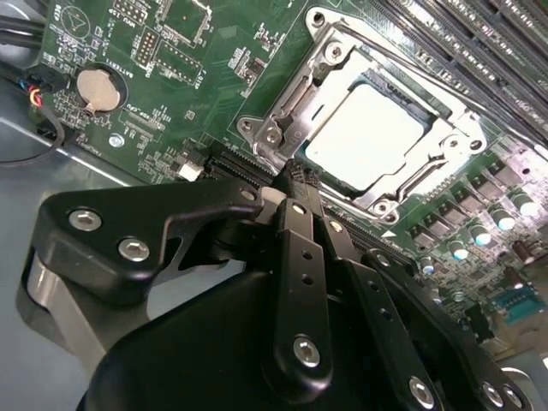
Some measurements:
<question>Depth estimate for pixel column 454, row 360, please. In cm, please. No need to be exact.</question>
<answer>About 9 centimeters</answer>
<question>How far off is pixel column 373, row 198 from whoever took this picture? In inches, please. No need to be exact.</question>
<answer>About 7 inches</answer>
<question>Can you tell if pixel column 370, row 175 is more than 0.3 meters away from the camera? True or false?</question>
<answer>False</answer>
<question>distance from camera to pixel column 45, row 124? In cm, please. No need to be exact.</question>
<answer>About 17 centimeters</answer>
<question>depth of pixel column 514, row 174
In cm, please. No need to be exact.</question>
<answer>About 16 centimeters</answer>
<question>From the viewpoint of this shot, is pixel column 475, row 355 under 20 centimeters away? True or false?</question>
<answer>True</answer>
